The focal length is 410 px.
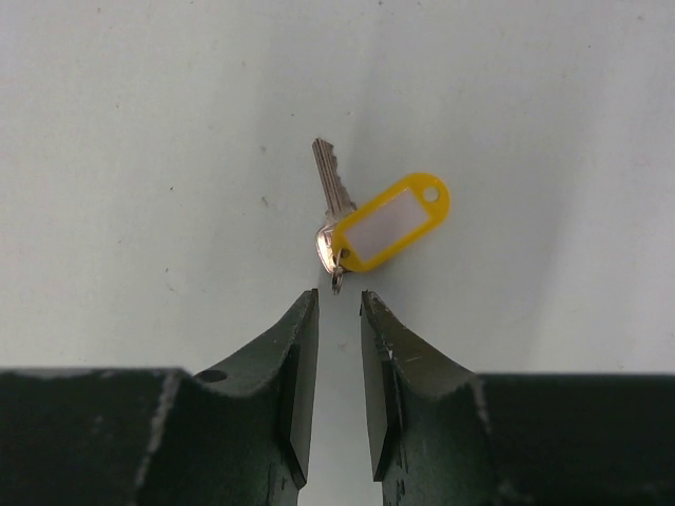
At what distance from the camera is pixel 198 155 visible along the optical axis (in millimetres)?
171

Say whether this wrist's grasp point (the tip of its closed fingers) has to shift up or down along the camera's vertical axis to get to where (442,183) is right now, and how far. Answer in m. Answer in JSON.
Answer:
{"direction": "up", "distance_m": 0.044}

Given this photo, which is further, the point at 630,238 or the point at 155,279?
the point at 155,279

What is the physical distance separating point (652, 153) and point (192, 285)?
18.3cm

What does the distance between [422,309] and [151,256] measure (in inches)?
4.50

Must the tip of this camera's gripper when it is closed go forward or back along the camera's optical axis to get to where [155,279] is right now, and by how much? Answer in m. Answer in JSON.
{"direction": "forward", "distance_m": 0.024}

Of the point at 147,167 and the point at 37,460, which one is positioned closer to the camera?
the point at 37,460

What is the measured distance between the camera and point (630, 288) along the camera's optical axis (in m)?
0.15

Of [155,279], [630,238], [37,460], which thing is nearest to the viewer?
[37,460]

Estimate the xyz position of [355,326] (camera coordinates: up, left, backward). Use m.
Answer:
(-0.028, -0.005, -0.162)

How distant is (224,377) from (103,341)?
0.13 metres

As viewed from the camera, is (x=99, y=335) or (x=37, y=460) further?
(x=99, y=335)

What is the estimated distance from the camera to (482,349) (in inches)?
6.14

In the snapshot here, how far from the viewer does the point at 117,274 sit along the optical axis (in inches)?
6.91

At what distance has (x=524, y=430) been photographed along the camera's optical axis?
0.03 m

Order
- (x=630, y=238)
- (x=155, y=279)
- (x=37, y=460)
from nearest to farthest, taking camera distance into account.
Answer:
(x=37, y=460) < (x=630, y=238) < (x=155, y=279)

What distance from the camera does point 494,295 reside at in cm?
15.5

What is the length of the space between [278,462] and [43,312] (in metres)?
0.17

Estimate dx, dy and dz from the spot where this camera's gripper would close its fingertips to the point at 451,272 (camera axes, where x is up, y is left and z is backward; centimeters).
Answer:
(1.1, -4.3, -0.8)

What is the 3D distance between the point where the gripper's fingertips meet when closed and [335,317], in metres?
0.02

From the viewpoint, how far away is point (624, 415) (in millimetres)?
32

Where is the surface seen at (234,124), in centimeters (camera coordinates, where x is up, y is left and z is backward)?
(5.4, 4.4, -16.9)

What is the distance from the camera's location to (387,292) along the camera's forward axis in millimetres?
161

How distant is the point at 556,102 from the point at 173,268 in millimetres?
164

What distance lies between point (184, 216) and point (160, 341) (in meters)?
0.05

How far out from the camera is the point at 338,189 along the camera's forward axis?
0.16m

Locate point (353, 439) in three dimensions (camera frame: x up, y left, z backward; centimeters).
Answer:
(-7.3, -0.5, -16.3)
